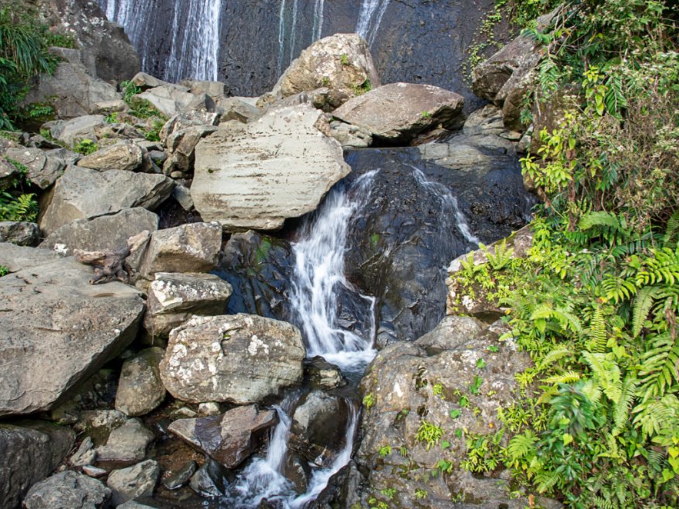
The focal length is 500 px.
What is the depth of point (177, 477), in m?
4.559
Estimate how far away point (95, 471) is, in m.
4.535
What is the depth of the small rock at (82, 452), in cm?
467.2
